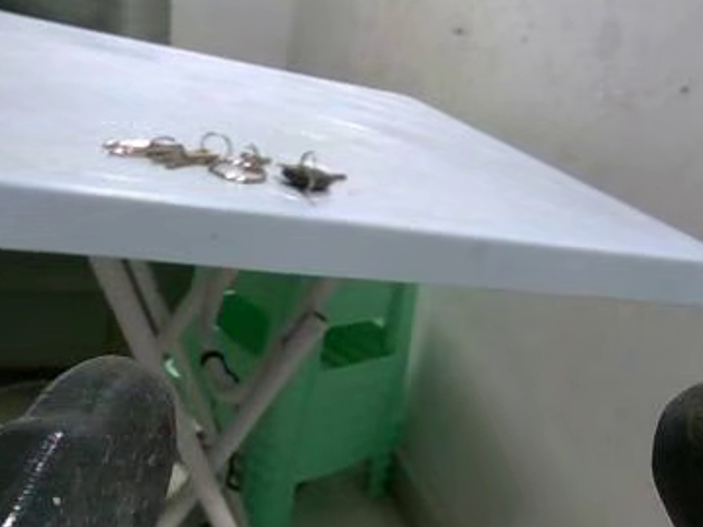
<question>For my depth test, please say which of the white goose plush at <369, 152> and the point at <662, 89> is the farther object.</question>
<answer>I can't find the white goose plush in this picture.</answer>
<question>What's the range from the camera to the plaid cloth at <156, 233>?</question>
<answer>No plaid cloth in view, so I can't say.</answer>
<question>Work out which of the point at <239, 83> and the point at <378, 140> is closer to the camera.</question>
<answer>the point at <378, 140></answer>
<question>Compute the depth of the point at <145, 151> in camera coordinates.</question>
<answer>23.2 in</answer>
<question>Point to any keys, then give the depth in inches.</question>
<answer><218, 161>, 23.9 in</answer>
